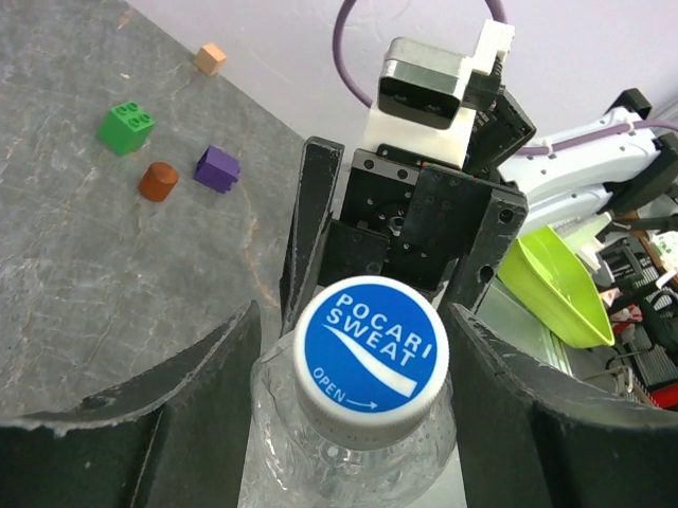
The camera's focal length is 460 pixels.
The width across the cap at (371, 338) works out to 3.6 cm.
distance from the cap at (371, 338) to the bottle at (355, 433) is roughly 2.2 cm
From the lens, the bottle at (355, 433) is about 10.3 cm away.
